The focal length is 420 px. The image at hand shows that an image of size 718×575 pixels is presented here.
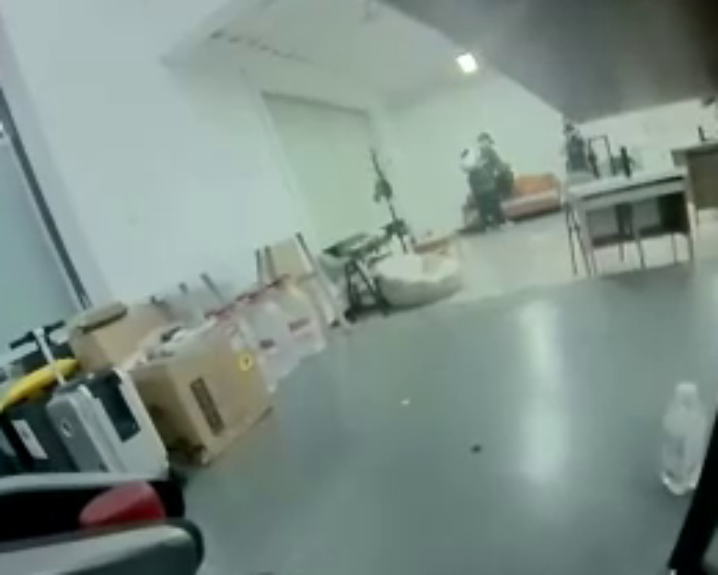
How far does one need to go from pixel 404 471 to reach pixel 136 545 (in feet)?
3.775

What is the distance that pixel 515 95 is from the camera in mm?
5733

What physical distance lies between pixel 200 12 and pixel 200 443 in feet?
9.173

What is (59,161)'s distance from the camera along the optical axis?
1.946m

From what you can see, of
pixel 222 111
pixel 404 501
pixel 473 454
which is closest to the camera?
pixel 404 501

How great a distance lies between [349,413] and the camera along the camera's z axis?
1631mm

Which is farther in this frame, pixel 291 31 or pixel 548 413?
pixel 291 31

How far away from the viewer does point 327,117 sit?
550.3 cm

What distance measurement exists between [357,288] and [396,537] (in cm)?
348.6

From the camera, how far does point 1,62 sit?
72.57 inches

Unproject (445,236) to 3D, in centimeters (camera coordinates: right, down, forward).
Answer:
(100.7, -59.9, 494.6)

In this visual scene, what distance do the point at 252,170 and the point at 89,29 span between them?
1668mm

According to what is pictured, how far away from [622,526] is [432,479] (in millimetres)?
497

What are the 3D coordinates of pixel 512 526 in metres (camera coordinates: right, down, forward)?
(0.354, 0.502, 0.805)

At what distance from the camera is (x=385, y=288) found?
163.00 inches

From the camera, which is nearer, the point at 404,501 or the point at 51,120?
the point at 404,501

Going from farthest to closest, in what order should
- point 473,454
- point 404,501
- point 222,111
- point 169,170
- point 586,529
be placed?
point 222,111 > point 169,170 > point 473,454 > point 404,501 > point 586,529

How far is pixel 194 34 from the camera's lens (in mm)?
2710

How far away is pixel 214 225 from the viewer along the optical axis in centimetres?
293.9

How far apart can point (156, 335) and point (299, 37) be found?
3.540m

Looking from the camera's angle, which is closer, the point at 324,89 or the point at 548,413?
the point at 548,413

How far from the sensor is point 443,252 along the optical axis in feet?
15.839

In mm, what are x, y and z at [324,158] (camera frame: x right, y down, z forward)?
(-395, -1586, 5158)
